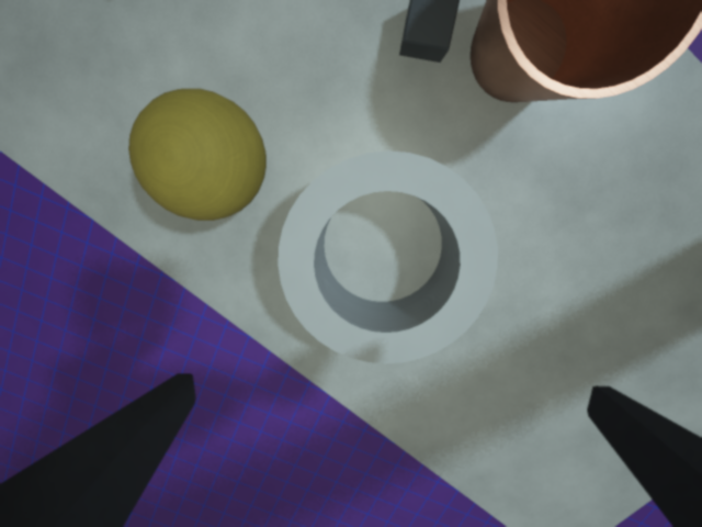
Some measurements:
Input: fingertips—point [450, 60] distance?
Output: That's about 18.9 cm.
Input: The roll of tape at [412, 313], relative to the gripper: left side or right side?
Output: Right for the roll of tape at [412, 313].
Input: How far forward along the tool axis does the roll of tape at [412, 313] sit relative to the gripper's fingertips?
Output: Around 10.9 cm forward.
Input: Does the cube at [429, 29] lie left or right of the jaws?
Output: I'm going with right.
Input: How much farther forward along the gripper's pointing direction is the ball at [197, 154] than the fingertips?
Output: It's 8.1 cm.
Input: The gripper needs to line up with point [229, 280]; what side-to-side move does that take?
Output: Probably 9.6 cm left.
